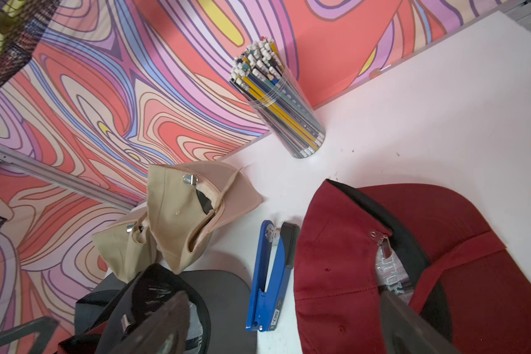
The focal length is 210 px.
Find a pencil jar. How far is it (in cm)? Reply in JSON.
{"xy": [262, 77], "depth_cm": 29.5}
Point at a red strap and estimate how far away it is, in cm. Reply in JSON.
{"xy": [482, 244], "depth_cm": 21.9}
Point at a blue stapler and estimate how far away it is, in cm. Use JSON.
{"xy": [266, 301], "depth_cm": 30.3}
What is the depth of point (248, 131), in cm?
57.7
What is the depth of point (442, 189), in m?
0.258
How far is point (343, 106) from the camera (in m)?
0.433
